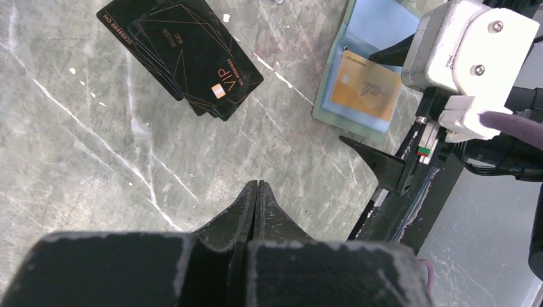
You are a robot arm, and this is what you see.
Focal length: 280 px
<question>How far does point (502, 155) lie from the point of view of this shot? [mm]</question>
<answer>182 mm</answer>
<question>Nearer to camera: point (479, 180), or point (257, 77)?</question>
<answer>Point (257, 77)</answer>
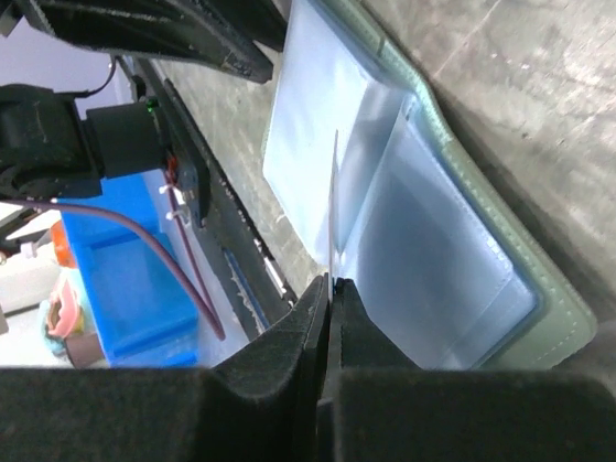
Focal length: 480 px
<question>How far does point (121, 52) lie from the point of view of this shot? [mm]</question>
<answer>195 mm</answer>
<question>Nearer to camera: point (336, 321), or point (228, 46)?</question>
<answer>Point (336, 321)</answer>
